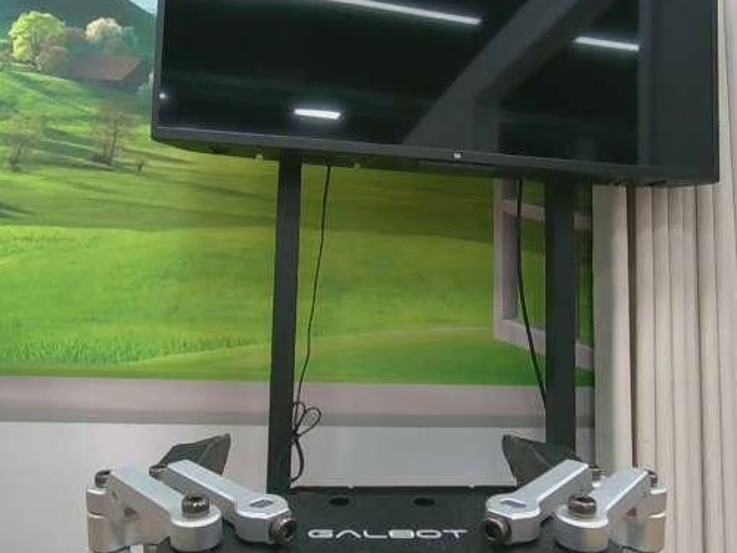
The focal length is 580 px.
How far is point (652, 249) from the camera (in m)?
1.078
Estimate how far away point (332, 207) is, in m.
1.156
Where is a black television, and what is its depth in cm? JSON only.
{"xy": [496, 65], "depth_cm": 95.1}
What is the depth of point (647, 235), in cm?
108.1
